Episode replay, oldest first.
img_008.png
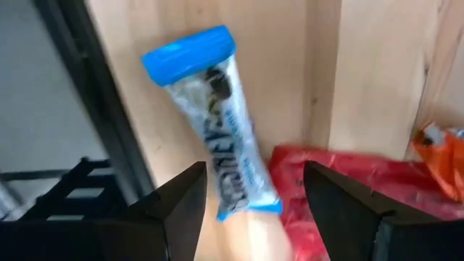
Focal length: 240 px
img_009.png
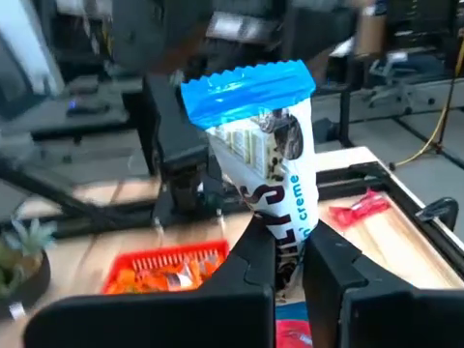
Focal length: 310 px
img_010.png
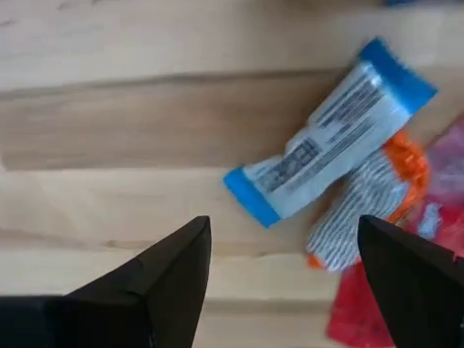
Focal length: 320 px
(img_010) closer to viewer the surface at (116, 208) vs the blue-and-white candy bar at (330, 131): the blue-and-white candy bar at (330, 131)
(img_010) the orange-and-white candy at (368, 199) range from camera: 13.1 cm
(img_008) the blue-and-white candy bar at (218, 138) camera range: 9.9 cm
